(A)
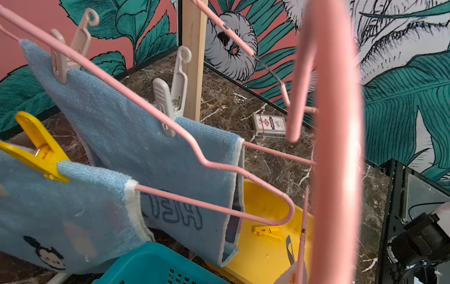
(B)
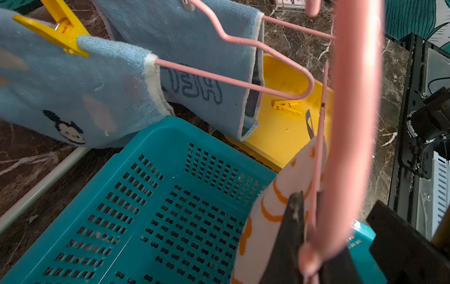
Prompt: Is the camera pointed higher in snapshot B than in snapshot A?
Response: no

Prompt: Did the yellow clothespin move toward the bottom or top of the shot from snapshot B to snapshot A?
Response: bottom

